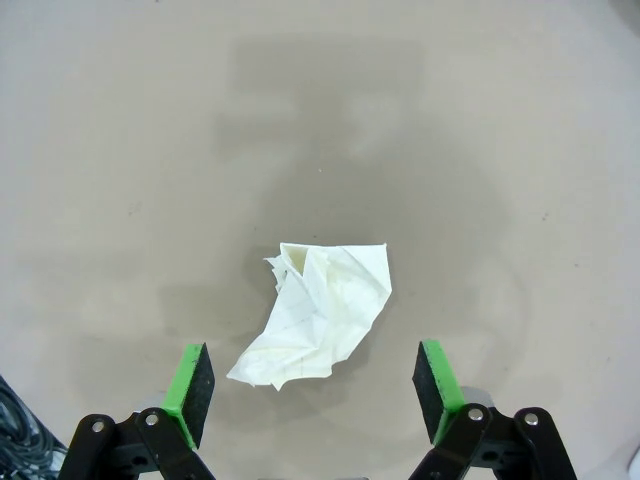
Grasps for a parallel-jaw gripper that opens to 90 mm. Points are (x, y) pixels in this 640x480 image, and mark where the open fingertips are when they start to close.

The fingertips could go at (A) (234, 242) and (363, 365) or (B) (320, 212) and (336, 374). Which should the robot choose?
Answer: B

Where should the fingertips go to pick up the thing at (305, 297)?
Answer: [[297, 383], [311, 217]]

